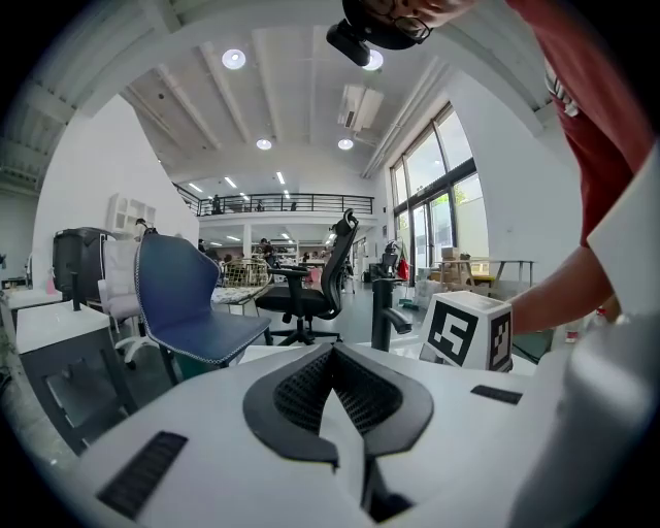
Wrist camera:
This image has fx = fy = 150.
farther from camera: the spot at (387, 256) than the spot at (211, 363)? Return a boolean.
true
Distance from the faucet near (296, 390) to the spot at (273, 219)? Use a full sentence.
I'd need a view that shows the faucet, and this one doesn't.
How far apart are the black office chair near (332, 278) and the spot at (244, 226) in real space, point to point? Tell me briefly.
Roughly 5.80m in a straight line.
